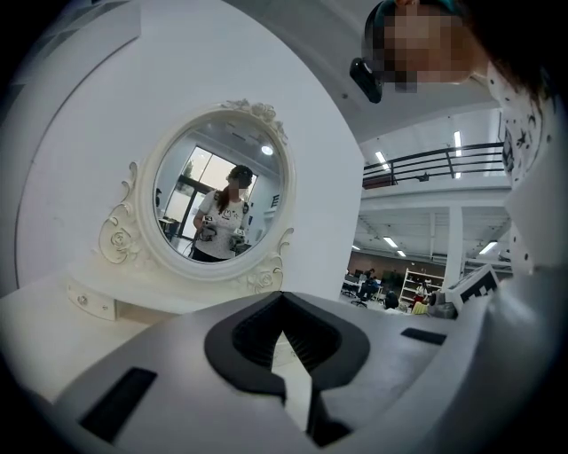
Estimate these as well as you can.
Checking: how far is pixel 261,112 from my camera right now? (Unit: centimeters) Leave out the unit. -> 43.1
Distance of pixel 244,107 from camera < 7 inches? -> no
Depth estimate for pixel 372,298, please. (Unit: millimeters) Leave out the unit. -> 4647
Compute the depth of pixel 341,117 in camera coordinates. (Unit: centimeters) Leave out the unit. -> 83.6
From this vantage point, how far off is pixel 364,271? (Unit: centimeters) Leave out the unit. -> 527.3
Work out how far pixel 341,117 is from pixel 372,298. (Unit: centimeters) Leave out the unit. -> 634.2
